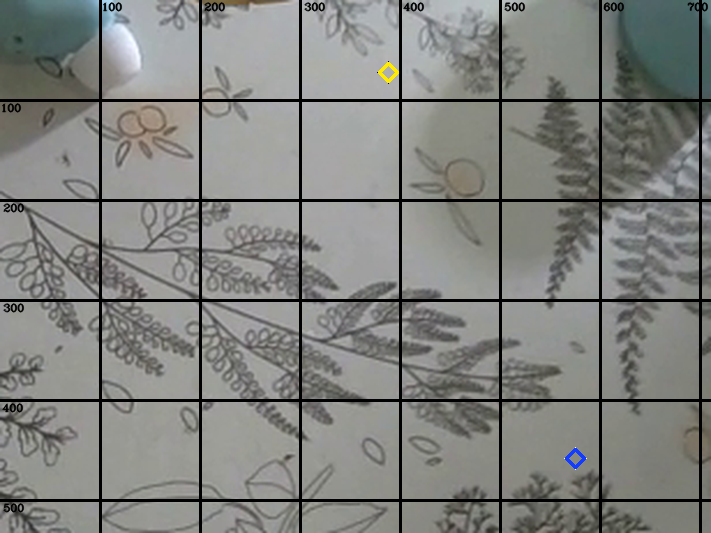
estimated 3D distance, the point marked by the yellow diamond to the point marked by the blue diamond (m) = 0.085
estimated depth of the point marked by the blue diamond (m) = 0.181
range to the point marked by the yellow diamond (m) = 0.185
